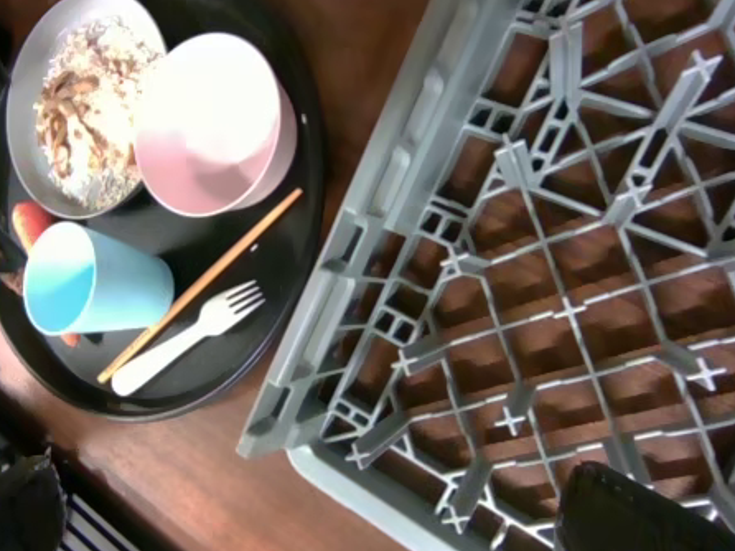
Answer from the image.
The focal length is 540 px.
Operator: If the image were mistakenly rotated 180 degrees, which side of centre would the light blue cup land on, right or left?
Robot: Right.
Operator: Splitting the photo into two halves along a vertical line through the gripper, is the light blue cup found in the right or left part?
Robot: Left.
